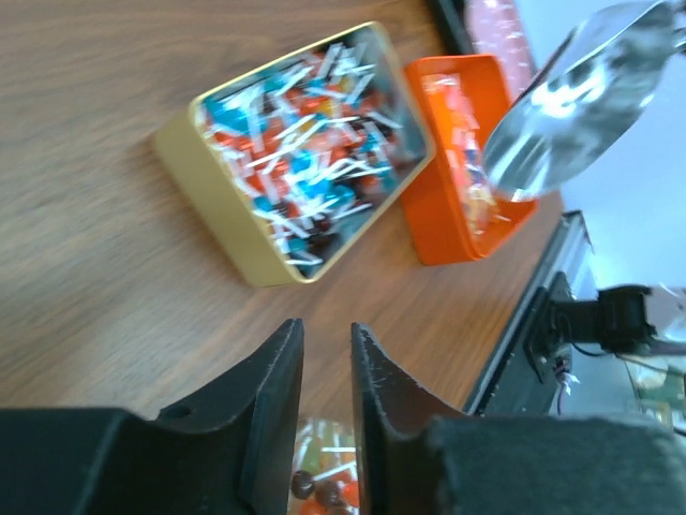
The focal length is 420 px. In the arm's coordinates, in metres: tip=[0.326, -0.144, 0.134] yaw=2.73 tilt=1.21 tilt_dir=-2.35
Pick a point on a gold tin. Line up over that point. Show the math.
Gold tin: at (215, 150)
Going straight down, the gripper lands at: (184, 338)
Gap right in the image ~ -0.014 m (as if seen from straight overhead; perspective puts the point's pixel right of the landing spot)
Gap up in the image ~ 0.089 m
Image right, in the arm's axes = (cos(yaw), sin(yaw)) = (cos(2.73), sin(2.73)) = (-0.916, 0.400)
Image up, in the arm's axes = (-sin(yaw), cos(yaw)) = (-0.400, -0.916)
Move = gap right * image right + gap up * image up = -0.014 * (-0.916, 0.400) + 0.089 * (-0.400, -0.916) = (-0.023, -0.087) m
Goal = tip + move = (0.326, -0.144) + (-0.023, -0.087) = (0.303, -0.231) m
Length of the move = sqrt((-0.023)**2 + (-0.087)**2) = 0.090 m
Lined up to begin with (within 0.02 m)? 0.090 >= 0.02, so no
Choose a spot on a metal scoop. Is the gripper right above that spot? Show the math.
Metal scoop: at (573, 97)
Going straight down, the gripper lands at: (184, 338)
Gap right in the image ~ 0.091 m
Gap up in the image ~ 0.104 m
Image right, in the arm's axes = (cos(yaw), sin(yaw)) = (cos(2.73), sin(2.73)) = (-0.916, 0.400)
Image up, in the arm's axes = (-sin(yaw), cos(yaw)) = (-0.400, -0.916)
Move = gap right * image right + gap up * image up = 0.091 * (-0.916, 0.400) + 0.104 * (-0.400, -0.916) = (-0.125, -0.059) m
Goal = tip + move = (0.326, -0.144) + (-0.125, -0.059) = (0.201, -0.203) m
Length of the move = sqrt((-0.125)**2 + (-0.059)**2) = 0.138 m
Lined up (within 0.02 m)? 0.138 >= 0.02, so no
